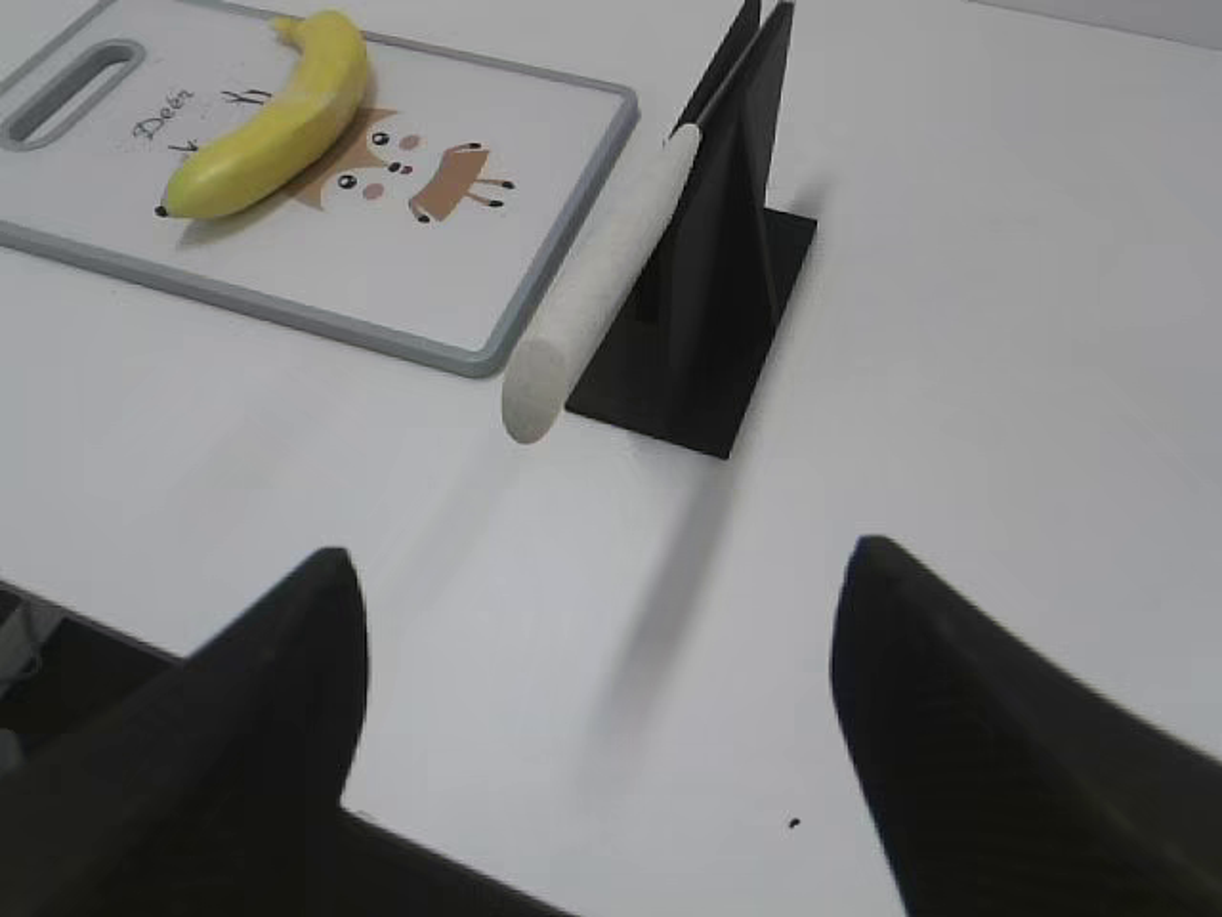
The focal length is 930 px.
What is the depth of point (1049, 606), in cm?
36.9
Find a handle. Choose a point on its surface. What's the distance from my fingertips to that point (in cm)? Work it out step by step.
Where the fingertips would meet: pixel (605, 619), depth: about 12.1 cm
Handle: pixel (592, 287), depth: about 26.8 cm
Ahead = object depth - fingertip depth = 26.8 - 12.1 = 14.7 cm
Right of the fingertips: about -0.5 cm
Down from the fingertips: about -6.4 cm
Straight-line distance = sqrt(ahead^2 + right^2 + down^2) = sqrt(14.7^2 + (-0.5)^2 + (-6.4)^2) = 16.0 cm
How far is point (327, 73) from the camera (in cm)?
51.7
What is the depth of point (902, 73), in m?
0.565
